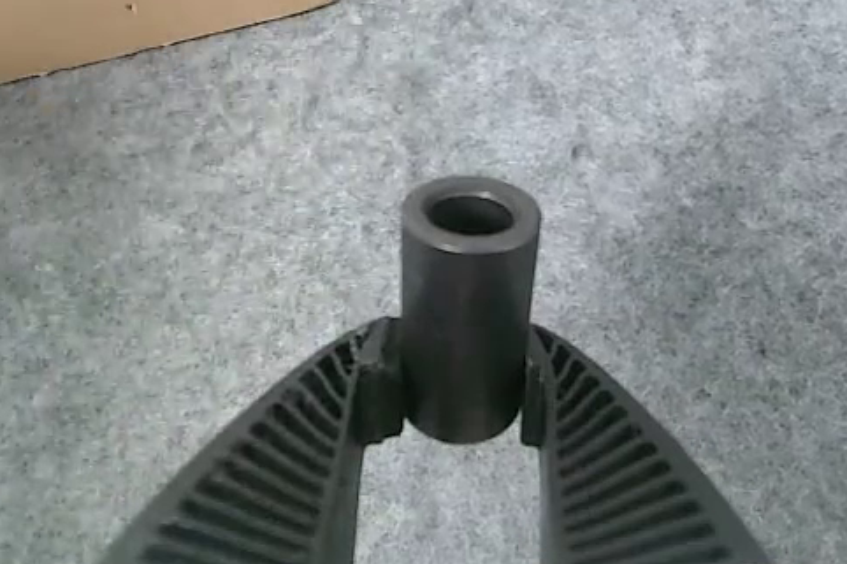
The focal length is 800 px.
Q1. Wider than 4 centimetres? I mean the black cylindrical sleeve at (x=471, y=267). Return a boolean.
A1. false

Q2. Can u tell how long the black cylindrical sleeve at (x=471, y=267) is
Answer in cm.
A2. 4.3 centimetres

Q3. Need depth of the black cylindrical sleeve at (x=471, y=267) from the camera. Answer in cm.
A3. 10.8 centimetres

